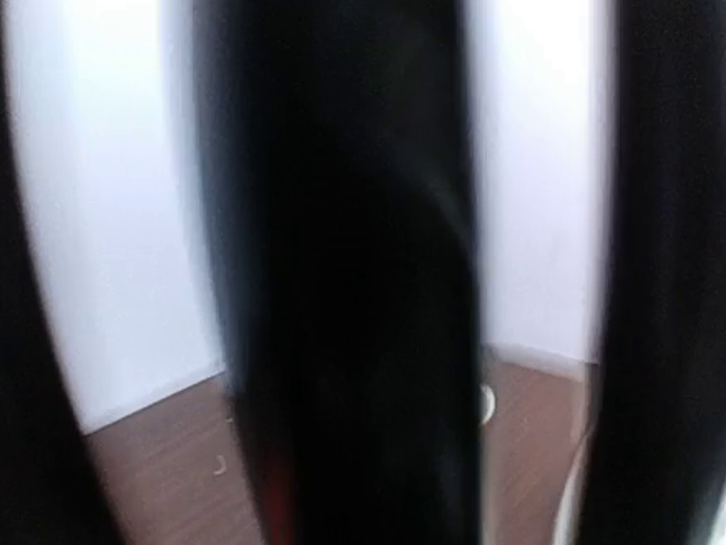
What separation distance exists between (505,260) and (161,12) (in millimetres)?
469

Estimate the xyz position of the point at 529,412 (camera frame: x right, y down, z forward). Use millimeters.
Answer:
(145, 123, 465)

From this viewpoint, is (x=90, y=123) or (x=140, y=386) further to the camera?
(x=140, y=386)

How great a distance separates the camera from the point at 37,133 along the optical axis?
44.0 centimetres

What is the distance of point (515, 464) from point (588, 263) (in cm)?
26.3

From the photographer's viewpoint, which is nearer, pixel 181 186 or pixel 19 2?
pixel 19 2

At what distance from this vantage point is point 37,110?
0.436m

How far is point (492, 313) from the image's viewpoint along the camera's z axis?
670mm

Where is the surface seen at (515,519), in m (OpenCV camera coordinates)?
(0.101, 0.166, 0.340)

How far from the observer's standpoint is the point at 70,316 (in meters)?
0.487

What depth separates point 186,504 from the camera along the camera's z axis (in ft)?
1.258

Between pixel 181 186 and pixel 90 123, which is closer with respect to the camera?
pixel 90 123

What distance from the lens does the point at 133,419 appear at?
505 millimetres

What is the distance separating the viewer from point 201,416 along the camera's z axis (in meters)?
0.507

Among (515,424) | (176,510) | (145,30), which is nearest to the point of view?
(176,510)

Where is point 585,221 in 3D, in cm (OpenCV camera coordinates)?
(23.4, -5.7, 55.8)

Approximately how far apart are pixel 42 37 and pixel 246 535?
451mm

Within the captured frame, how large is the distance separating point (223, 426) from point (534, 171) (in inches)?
16.28

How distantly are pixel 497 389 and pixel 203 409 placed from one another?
0.933 feet

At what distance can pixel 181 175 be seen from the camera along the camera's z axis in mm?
559

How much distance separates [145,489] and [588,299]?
1.572ft

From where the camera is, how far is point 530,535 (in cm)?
32.3

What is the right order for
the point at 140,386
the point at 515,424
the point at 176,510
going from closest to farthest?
the point at 176,510 → the point at 515,424 → the point at 140,386
